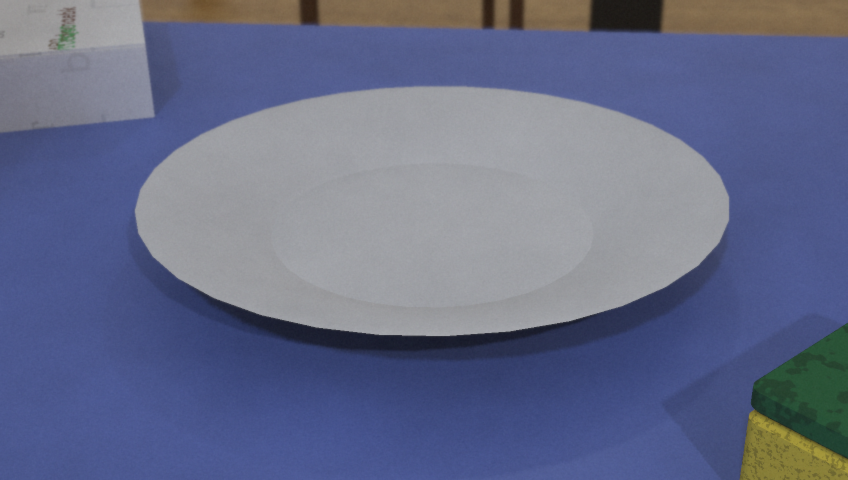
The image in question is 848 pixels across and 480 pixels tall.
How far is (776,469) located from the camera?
21.1 centimetres

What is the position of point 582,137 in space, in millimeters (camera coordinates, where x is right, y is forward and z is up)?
(50, 358, 33)

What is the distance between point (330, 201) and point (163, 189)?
50mm

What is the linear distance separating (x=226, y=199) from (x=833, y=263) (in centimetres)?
17.1

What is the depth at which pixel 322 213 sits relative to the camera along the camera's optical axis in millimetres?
331

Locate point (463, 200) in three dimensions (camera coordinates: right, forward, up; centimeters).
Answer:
(1.2, 33.8, 1.2)

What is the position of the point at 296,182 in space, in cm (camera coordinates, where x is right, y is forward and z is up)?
(-3.9, 34.6, 1.8)

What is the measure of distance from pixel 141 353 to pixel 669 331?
12.9cm

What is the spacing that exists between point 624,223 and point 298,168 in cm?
10.4

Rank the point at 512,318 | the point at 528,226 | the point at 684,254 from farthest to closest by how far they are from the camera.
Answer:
the point at 528,226 → the point at 684,254 → the point at 512,318

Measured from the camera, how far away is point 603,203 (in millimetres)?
329

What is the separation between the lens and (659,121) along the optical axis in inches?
15.95

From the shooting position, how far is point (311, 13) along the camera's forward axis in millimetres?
2018

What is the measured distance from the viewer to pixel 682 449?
236mm

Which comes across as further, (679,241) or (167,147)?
(167,147)

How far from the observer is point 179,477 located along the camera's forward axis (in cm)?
23.0

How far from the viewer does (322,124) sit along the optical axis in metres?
0.369

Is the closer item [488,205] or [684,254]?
[684,254]

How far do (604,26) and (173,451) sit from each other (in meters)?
2.792

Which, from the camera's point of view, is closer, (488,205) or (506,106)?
(488,205)

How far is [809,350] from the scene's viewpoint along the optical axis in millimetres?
219

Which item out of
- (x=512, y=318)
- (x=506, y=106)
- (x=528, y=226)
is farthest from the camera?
(x=506, y=106)
